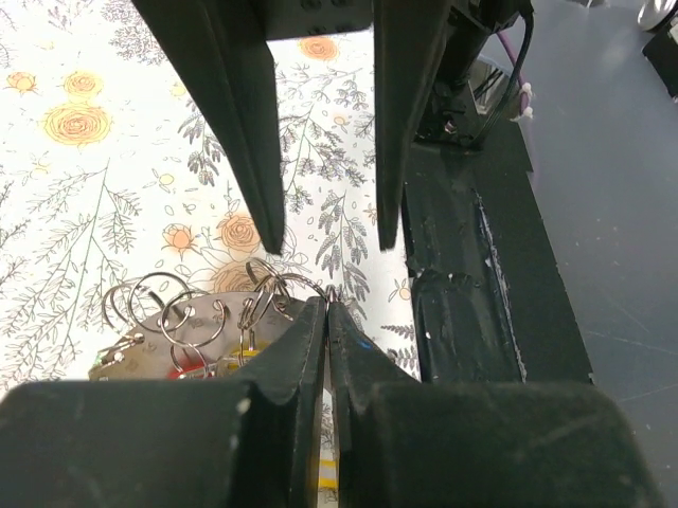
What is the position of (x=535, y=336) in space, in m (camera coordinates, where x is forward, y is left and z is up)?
(0.282, -0.140, -0.053)

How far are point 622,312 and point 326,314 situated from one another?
289 mm

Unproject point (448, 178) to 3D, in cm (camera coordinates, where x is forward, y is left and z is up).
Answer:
(34.2, -9.7, 6.6)

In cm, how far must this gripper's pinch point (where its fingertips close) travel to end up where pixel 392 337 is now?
12.0

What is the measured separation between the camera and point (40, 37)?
31.9cm

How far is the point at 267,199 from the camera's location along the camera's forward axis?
0.414 ft

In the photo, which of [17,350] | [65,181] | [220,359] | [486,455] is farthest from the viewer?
[65,181]

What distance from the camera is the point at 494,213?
33.2 centimetres

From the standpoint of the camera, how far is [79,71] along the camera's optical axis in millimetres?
311

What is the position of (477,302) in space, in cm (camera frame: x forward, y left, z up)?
(28.8, -10.2, -3.1)

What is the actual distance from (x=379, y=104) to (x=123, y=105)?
26.8cm

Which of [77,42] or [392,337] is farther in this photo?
[77,42]

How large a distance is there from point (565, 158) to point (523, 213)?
100 mm

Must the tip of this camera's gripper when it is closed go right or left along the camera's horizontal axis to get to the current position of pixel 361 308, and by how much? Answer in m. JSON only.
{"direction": "right", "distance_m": 0.021}

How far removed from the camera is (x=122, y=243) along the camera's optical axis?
9.85 inches

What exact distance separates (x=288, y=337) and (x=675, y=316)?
355 mm

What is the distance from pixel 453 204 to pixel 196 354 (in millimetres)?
234

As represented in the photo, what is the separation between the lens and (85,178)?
0.27m

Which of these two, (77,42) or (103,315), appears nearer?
(103,315)

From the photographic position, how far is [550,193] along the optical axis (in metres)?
0.36

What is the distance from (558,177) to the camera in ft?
1.23

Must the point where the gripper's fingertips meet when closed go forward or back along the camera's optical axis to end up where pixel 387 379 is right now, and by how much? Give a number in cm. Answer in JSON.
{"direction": "back", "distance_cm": 7.0}

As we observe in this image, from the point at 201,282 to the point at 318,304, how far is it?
0.13 metres

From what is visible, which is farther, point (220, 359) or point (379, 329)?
point (379, 329)

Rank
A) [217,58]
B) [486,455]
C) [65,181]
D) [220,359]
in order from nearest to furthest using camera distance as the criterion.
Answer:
[486,455]
[217,58]
[220,359]
[65,181]

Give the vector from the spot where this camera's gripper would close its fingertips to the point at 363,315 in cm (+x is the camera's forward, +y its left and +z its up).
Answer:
(11.2, -2.2, -1.8)

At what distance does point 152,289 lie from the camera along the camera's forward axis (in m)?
0.24
